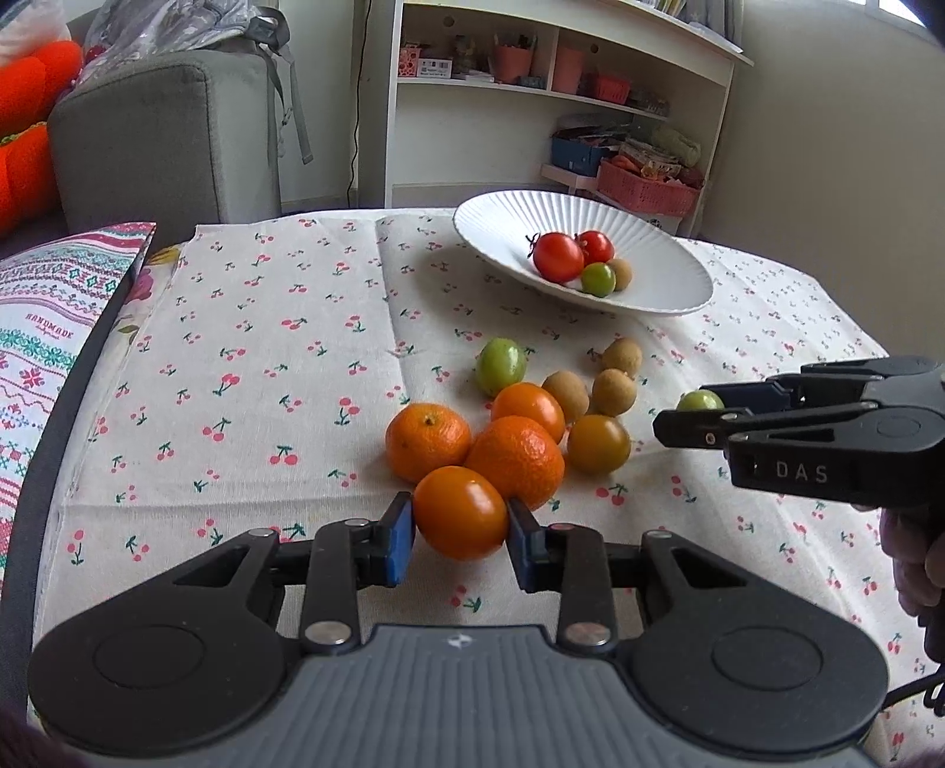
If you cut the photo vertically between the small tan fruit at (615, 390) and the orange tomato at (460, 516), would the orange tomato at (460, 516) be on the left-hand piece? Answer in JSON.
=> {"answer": "yes"}
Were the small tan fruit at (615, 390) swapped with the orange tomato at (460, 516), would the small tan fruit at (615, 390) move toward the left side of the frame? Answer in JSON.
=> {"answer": "yes"}
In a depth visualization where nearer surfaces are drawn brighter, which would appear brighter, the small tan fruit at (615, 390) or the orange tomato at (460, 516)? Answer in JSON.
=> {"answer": "the orange tomato"}
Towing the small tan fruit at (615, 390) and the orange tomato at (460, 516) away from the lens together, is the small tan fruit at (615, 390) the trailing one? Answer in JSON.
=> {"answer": "no"}
